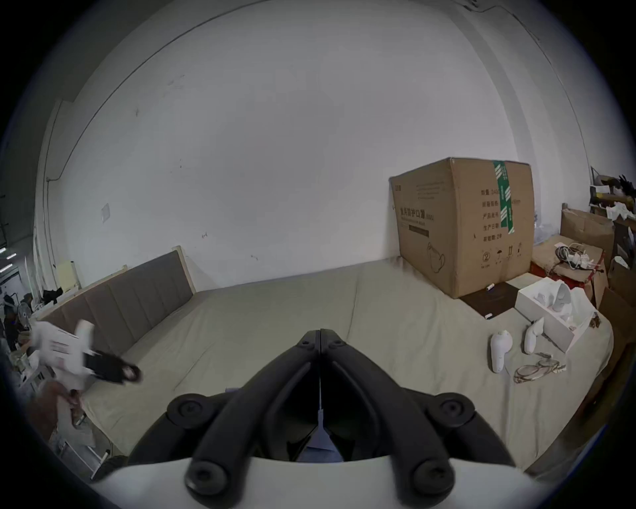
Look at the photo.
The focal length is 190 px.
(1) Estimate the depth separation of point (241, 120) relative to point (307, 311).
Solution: 22.3 cm
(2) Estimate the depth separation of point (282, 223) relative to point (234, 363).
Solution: 63.6 cm
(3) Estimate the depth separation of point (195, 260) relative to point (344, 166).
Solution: 17.1 cm
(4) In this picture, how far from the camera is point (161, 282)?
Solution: 92.2 cm
